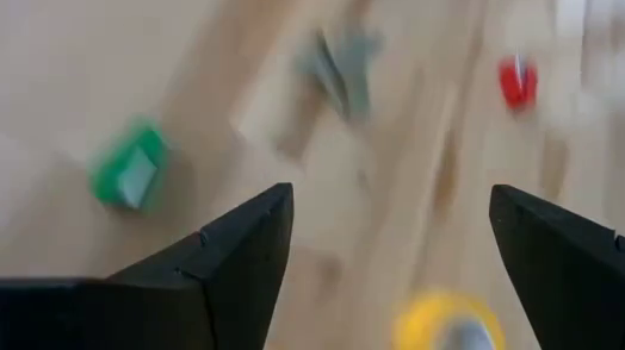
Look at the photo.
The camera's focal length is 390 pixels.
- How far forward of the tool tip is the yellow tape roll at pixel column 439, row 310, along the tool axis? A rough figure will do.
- approx. 9 centimetres
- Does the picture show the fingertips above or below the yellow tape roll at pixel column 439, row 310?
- above
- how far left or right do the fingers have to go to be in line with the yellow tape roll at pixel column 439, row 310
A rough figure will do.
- right 4 centimetres
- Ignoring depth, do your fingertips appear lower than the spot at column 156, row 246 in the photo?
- no
